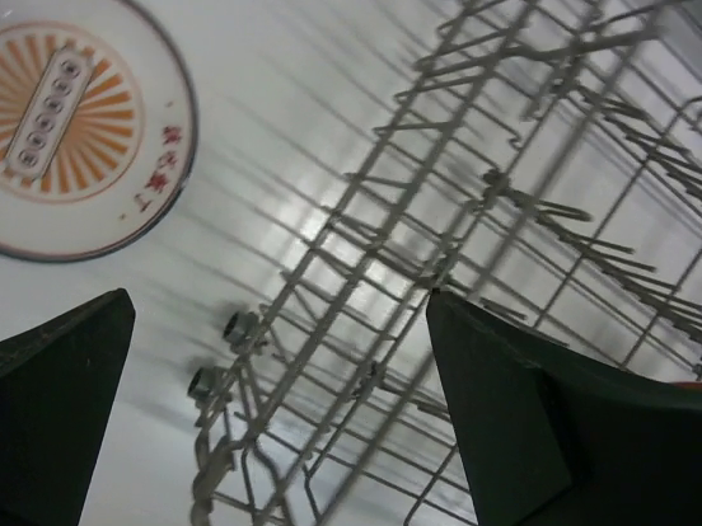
If the image were rotated by four quarter turns, would the rack at column 482, row 195 sit on the right or left?
[1] right
[2] left
=> [1]
Which half of the photo should I crop off to remove the orange sunburst, right or left?
[1] right
[2] left
=> [2]
